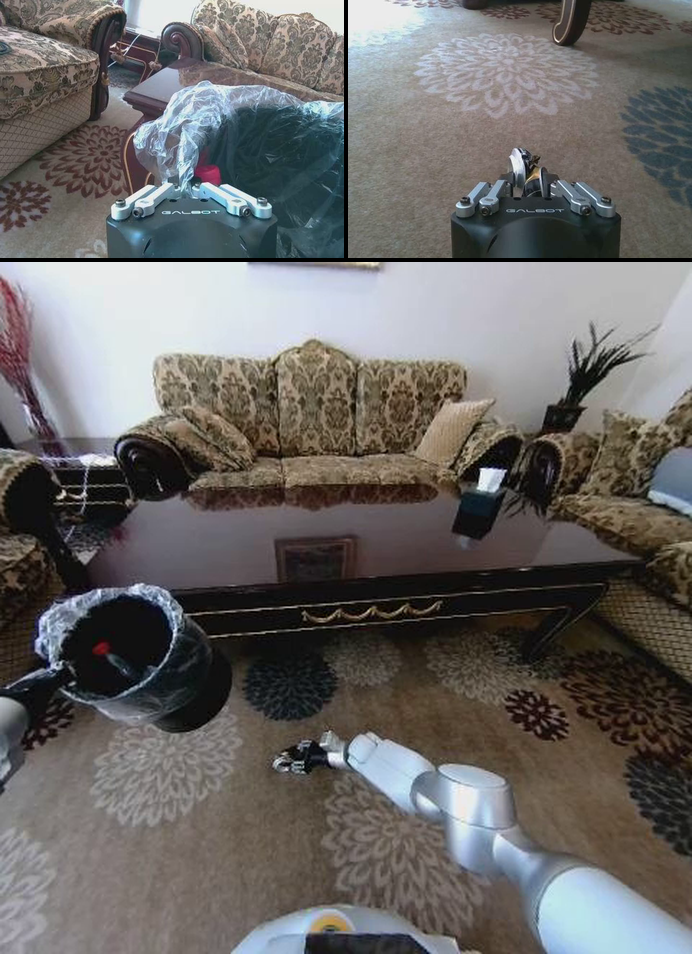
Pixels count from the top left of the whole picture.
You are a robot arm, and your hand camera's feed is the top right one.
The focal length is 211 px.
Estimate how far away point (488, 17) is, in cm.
82.0
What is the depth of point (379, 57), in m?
0.52
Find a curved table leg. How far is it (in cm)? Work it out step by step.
Pixel: (571, 22)
Edge pixels: (560, 17), (585, 26)
Size in the image = √((585 − 560)² + (26 − 17)²) = 27 px
Real size ≈ 7.4 cm
Depth = focal length × real size ÷ size in the image = 211 × 7.4 ÷ 27 = 57.8 cm
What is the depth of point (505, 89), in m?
0.43
